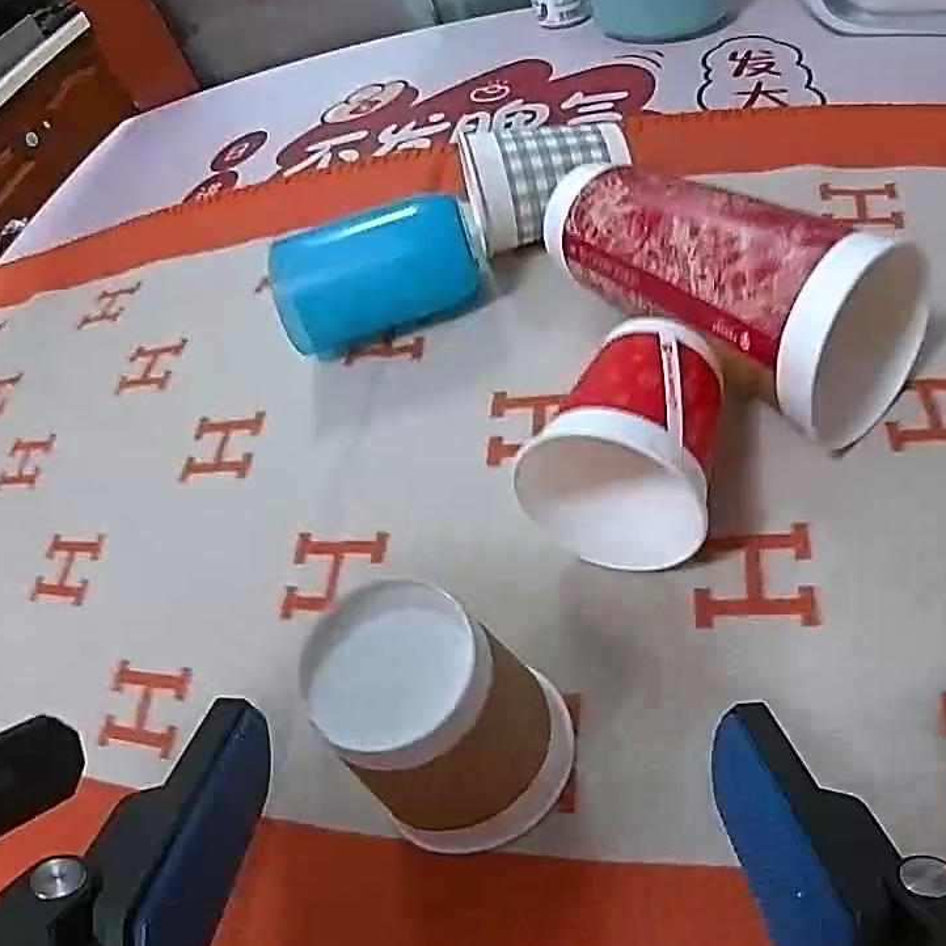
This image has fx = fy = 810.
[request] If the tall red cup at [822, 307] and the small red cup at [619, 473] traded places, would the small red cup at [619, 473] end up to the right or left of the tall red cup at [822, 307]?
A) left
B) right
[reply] B
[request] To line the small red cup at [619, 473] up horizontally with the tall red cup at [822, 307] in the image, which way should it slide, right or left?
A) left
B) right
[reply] B
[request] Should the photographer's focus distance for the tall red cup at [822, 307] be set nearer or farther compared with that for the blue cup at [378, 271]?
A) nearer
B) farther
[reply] A
